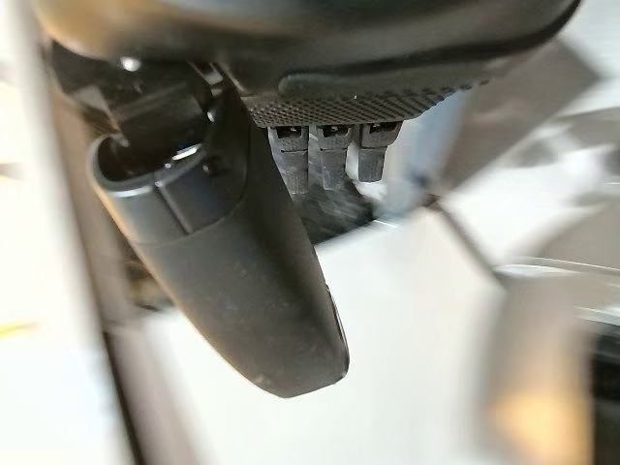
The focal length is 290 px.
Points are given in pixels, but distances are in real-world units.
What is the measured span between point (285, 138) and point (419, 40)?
8.4 centimetres

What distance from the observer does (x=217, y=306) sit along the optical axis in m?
0.066

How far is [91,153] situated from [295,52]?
41 mm

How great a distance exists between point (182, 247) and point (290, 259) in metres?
0.023

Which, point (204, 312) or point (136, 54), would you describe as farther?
point (204, 312)

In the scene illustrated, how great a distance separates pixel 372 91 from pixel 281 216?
0.106 ft

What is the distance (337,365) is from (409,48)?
8.9 cm

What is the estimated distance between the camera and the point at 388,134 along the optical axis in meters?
0.123

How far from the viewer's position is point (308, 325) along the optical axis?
7.9 centimetres

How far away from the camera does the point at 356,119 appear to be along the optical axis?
87 mm

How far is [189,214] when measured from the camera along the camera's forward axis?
2.07 inches

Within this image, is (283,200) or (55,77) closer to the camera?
(55,77)

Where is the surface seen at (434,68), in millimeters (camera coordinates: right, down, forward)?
(22, -31, 52)

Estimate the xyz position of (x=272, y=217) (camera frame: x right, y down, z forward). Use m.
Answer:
(-0.008, -0.006, 0.062)

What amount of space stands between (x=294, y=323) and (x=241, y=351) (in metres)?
0.016

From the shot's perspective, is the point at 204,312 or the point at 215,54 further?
the point at 204,312

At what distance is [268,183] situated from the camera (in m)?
0.061

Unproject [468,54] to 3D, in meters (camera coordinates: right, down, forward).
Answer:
(0.026, -0.031, 0.049)

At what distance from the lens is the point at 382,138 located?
0.127 m

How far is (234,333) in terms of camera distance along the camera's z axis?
7.2 centimetres

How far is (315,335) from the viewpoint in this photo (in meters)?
0.082
